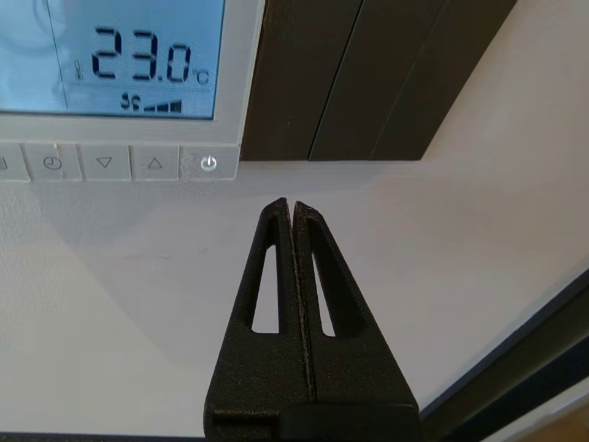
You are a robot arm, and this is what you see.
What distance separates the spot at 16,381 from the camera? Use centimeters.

22.5 centimeters

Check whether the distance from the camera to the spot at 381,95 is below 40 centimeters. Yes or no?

yes

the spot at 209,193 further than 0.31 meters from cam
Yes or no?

no

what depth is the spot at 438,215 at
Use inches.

8.7 inches

